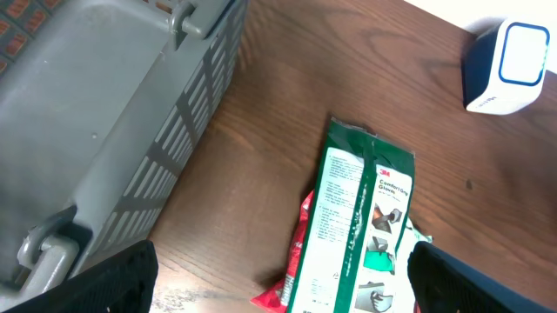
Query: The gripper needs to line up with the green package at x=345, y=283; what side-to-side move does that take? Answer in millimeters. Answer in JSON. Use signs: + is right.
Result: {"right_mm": 76}
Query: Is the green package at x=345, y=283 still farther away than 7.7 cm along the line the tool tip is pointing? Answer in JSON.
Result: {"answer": true}
